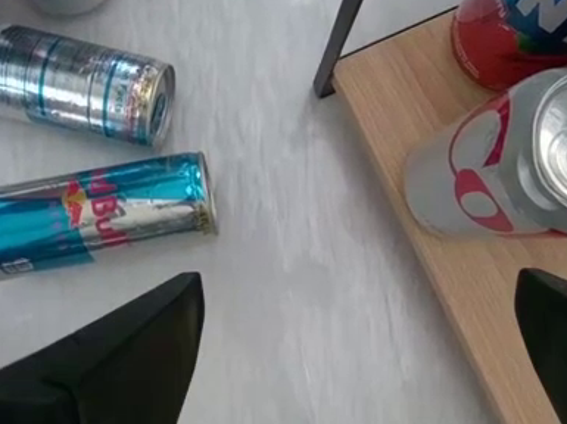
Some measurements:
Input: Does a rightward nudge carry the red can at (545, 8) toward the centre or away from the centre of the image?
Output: away from the centre
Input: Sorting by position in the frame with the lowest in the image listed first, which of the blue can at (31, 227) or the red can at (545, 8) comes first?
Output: the blue can
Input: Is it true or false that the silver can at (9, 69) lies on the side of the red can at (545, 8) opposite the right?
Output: true
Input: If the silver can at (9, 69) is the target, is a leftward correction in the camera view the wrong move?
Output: no
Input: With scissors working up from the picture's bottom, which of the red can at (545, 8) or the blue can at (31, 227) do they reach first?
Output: the blue can
